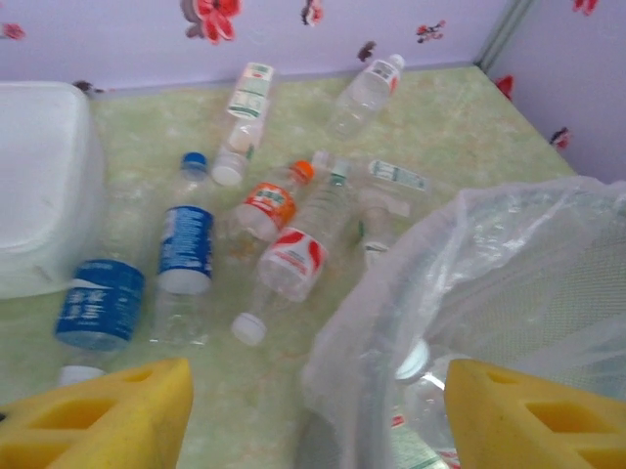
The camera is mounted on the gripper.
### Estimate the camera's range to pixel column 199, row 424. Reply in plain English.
Close to 0.352 m.

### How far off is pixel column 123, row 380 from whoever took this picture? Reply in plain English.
That's 0.077 m.

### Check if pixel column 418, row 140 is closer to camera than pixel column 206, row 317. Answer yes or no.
No.

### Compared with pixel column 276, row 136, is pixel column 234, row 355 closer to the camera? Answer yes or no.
Yes.

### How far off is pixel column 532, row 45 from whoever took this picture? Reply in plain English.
Depth: 0.765 m.

